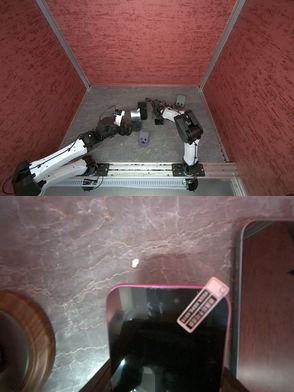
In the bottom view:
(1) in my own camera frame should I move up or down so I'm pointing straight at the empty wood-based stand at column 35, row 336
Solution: Up, as the camera sees it.
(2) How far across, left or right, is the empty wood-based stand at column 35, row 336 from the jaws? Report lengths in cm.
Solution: 9.9 cm left, roughly.
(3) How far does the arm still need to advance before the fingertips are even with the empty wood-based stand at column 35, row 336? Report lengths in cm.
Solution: That'd be 0.7 cm.
